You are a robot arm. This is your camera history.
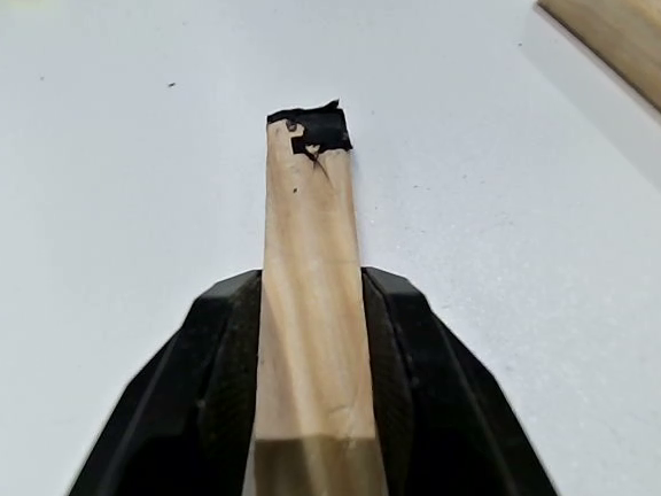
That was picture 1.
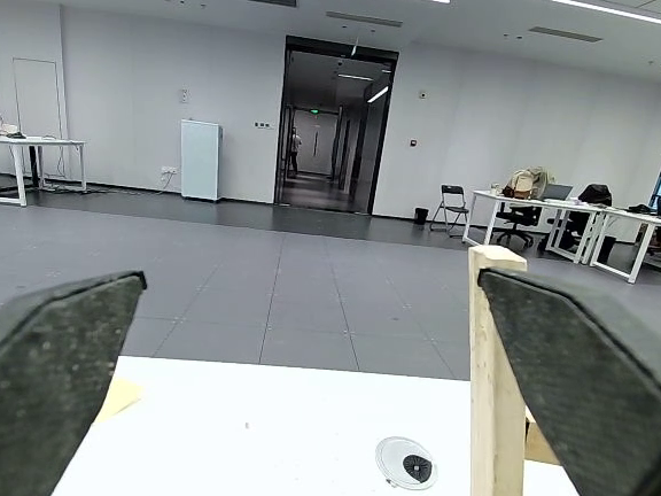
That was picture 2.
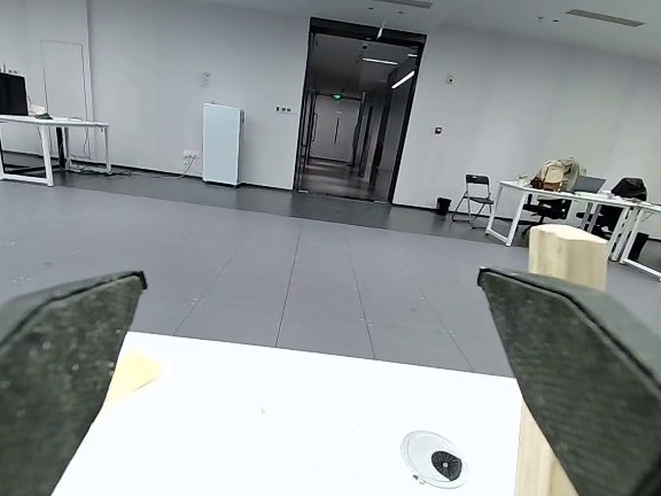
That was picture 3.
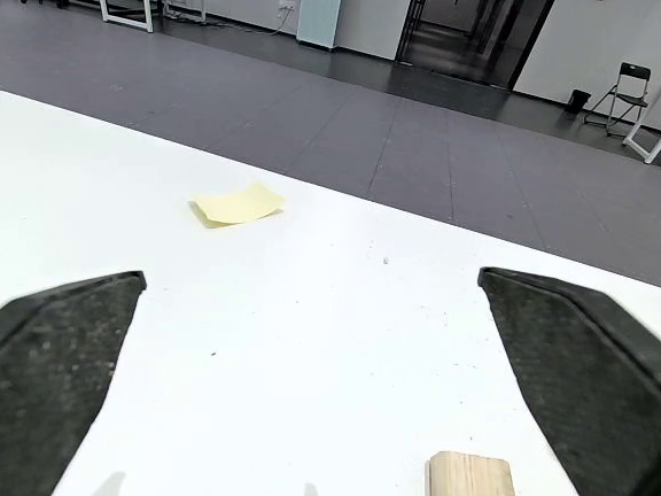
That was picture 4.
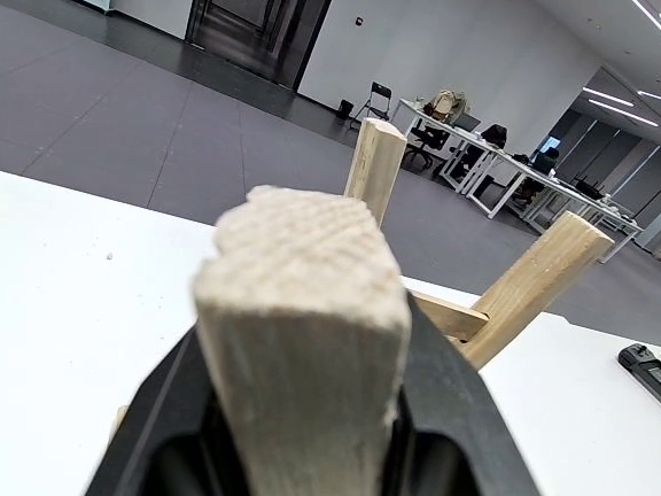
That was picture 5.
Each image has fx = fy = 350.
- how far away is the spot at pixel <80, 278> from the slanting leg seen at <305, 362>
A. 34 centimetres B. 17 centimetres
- A
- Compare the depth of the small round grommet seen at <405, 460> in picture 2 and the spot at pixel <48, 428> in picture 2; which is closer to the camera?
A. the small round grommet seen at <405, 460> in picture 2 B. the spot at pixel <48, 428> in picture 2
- B
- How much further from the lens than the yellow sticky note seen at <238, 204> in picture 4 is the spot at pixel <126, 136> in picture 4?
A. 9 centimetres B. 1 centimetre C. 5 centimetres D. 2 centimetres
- A
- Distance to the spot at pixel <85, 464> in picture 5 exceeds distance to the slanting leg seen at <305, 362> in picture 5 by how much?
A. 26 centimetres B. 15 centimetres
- B
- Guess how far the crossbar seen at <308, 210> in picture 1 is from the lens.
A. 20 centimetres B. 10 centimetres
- B
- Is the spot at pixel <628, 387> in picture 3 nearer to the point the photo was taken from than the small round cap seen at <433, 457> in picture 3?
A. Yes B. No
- A
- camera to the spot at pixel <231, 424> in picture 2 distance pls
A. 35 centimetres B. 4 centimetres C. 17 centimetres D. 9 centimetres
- A
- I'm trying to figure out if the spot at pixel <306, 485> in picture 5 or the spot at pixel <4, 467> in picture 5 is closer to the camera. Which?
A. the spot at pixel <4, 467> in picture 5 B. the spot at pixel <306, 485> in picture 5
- B
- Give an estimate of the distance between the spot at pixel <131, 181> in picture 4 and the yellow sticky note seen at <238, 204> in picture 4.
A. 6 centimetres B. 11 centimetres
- B
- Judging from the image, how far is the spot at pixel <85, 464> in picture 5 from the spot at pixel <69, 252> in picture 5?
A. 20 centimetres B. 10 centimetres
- A
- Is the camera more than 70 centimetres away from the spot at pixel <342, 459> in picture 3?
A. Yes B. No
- B
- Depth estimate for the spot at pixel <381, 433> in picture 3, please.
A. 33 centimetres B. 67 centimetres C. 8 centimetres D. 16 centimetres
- A
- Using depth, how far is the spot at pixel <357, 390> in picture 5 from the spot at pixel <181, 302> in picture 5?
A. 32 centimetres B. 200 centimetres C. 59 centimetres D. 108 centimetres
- A
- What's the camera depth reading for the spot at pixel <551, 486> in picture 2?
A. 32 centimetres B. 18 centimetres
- A
